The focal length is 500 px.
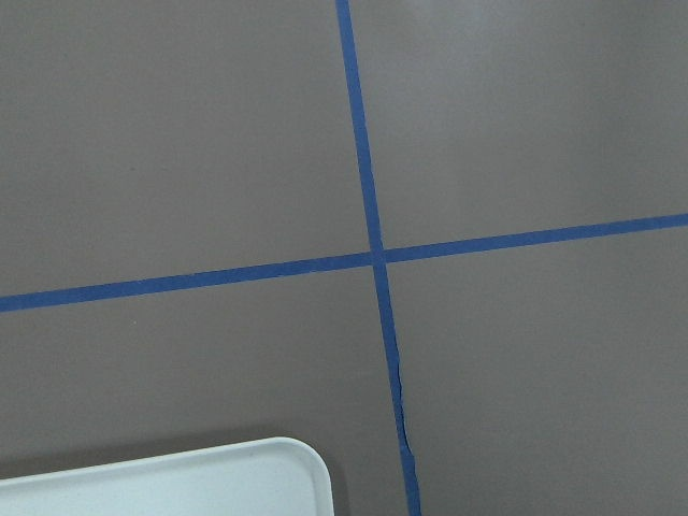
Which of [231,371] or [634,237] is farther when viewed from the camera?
[634,237]

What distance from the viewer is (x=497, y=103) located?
39.7 cm

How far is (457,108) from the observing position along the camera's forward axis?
1.283 ft

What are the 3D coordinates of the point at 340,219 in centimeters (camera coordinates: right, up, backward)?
(-0.3, 3.0, -36.7)

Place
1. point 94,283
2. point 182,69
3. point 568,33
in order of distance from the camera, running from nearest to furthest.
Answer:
1. point 94,283
2. point 182,69
3. point 568,33

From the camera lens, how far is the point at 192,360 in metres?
0.340

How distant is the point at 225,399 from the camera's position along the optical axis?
13.42 inches

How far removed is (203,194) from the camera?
0.352 metres

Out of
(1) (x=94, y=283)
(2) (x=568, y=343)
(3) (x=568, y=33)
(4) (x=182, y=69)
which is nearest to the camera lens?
(1) (x=94, y=283)

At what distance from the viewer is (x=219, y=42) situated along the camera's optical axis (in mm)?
365

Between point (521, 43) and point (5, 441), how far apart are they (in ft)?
1.549

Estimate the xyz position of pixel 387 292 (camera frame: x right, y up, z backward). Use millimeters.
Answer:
(32, -23, -367)

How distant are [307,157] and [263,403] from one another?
0.585ft

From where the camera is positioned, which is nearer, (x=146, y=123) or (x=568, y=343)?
(x=146, y=123)

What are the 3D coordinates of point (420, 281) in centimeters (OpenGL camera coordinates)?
(5.7, -1.5, -37.2)

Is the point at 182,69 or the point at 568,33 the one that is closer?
the point at 182,69

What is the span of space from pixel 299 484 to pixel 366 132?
256 millimetres

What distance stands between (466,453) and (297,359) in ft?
0.464

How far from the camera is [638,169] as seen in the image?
1.352ft

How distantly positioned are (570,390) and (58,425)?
0.363 metres

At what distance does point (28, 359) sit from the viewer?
12.73 inches

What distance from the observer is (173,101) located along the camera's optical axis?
0.355 metres

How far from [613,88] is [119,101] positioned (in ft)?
1.275
